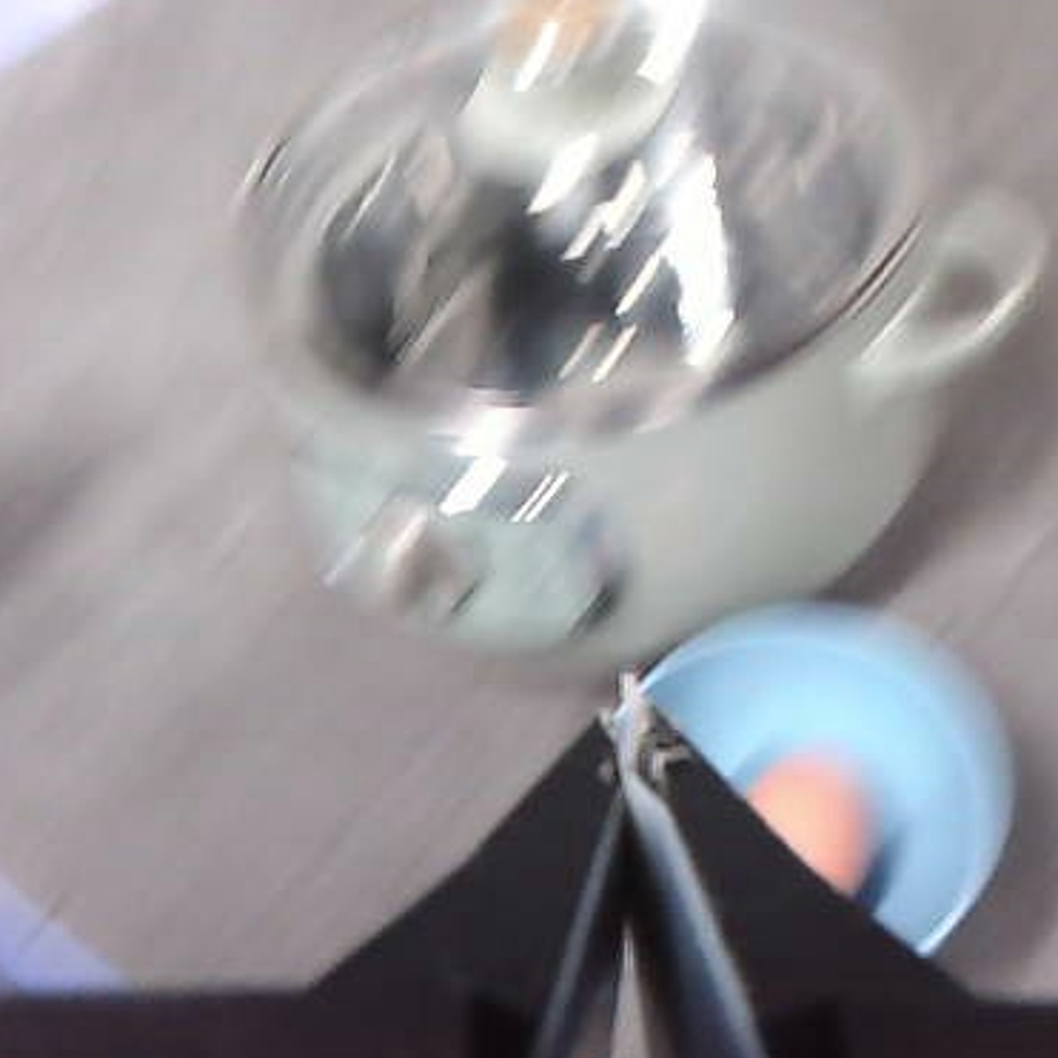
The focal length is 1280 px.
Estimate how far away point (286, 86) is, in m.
0.787
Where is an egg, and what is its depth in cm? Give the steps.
Pixel: (808, 819)
Edges: (776, 764), (871, 858)
Size in the image = sqrt((871 - 776)**2 + (858 - 764)**2) = 134 px
Actual size ~ 4.0 cm
Distance from the camera = focal length * actual size / size in the image = 1280 * 4.0 / 134 = 38.2 cm
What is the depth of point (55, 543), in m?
0.563
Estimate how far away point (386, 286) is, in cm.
48.4
